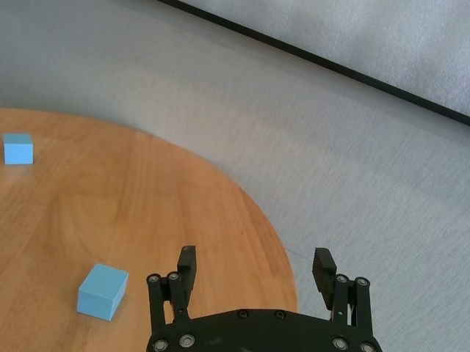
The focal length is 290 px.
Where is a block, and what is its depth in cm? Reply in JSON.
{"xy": [101, 291], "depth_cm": 23.9}
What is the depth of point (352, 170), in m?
0.513
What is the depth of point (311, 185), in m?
0.545
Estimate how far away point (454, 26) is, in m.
0.384
